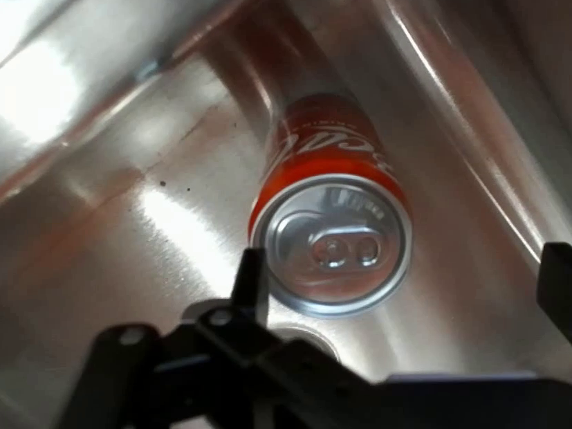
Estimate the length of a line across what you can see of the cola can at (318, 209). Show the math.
Actual size ≈ 5.1 cm
Endpoints: (249, 238), (396, 178)
Apparent size = √((396 - 249)² + (238 - 178)²) = 159 px
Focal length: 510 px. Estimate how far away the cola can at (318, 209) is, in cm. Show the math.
Depth = focal length · actual size / apparent size = 510 · 5.1 / 159 = 16.4 cm
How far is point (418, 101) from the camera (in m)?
0.236
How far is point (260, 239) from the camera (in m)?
0.166
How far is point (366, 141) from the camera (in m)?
0.190
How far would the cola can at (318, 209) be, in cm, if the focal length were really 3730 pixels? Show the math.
Depth = focal length · actual size / apparent size = 3730 · 5.1 / 159 = 119.6 cm
